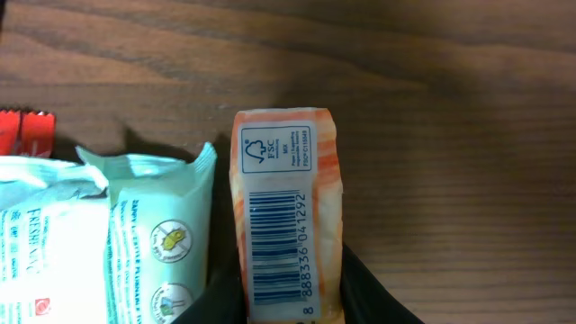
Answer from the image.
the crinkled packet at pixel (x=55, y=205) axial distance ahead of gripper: 5 mm
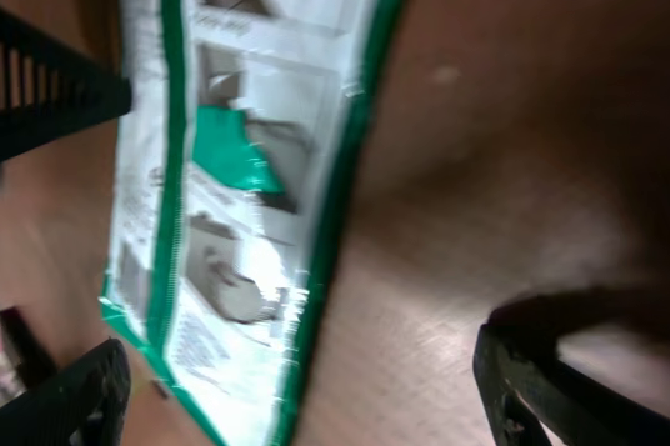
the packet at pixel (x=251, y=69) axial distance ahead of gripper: 60 mm
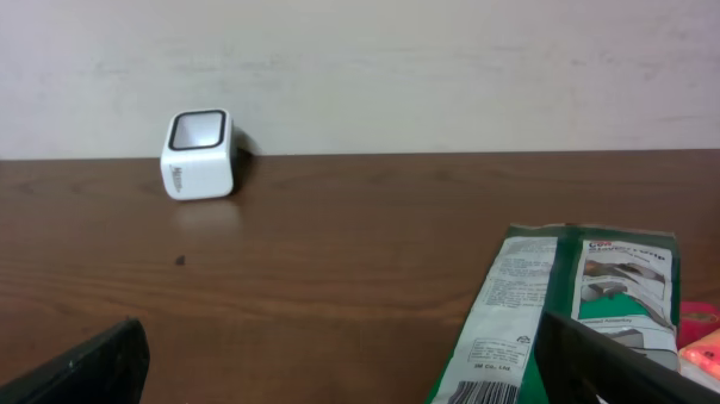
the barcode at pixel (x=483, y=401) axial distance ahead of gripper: 83 mm
